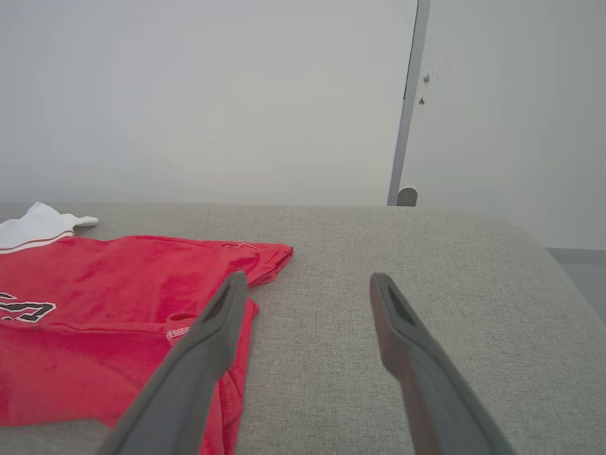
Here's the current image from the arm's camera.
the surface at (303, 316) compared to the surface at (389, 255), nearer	the surface at (303, 316)
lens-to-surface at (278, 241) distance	37 centimeters
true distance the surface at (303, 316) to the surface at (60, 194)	66 centimeters
